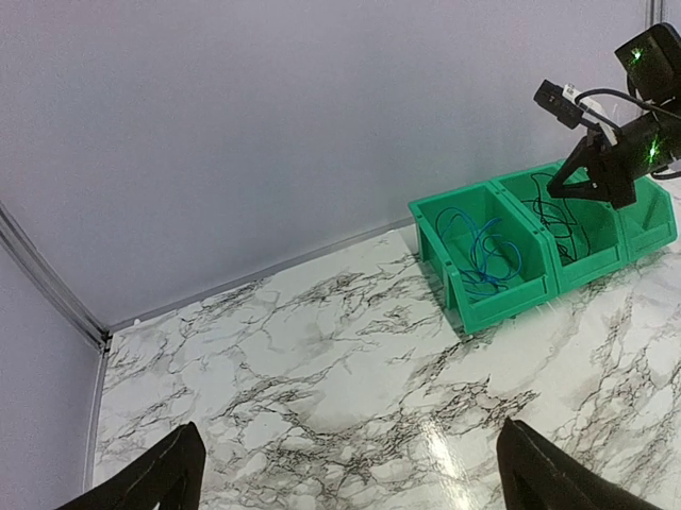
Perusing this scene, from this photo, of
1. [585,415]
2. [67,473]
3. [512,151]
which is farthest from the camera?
[512,151]

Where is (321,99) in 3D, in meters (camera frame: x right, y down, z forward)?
(-0.033, -0.209, 0.429)

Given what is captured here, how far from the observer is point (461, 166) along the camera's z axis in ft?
1.79

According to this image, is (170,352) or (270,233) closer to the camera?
(170,352)

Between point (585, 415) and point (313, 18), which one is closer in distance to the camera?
point (585, 415)

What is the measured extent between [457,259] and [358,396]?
22.6cm

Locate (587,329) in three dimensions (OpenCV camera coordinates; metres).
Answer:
(0.277, 0.078, 0.345)

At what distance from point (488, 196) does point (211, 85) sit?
382mm

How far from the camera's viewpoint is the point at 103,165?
395 millimetres

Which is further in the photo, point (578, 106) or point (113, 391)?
point (113, 391)

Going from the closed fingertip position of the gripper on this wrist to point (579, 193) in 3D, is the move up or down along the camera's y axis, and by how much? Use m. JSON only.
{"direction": "up", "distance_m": 0.130}

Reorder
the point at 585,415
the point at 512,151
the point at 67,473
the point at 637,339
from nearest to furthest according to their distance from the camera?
the point at 585,415, the point at 637,339, the point at 67,473, the point at 512,151

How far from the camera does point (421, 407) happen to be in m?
0.34

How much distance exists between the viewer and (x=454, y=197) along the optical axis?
0.45m

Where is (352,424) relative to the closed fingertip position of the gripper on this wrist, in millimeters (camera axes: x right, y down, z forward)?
(5, 113, 250)

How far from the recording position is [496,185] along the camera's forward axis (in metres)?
0.44

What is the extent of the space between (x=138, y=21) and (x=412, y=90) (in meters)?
0.36

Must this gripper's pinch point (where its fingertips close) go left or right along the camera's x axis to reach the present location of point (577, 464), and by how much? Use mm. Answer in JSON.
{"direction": "right", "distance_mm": 52}

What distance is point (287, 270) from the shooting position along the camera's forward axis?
21.13 inches

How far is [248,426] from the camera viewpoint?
36.3 cm

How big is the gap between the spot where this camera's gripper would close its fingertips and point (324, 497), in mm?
262

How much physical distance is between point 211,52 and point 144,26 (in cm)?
9.2

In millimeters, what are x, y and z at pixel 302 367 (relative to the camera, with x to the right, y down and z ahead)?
(-52, 123, 408)

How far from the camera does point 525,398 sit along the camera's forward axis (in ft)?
1.03

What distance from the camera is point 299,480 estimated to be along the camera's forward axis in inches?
12.10

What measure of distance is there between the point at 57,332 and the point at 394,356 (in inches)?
21.16

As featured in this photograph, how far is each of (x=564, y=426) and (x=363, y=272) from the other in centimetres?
32.3
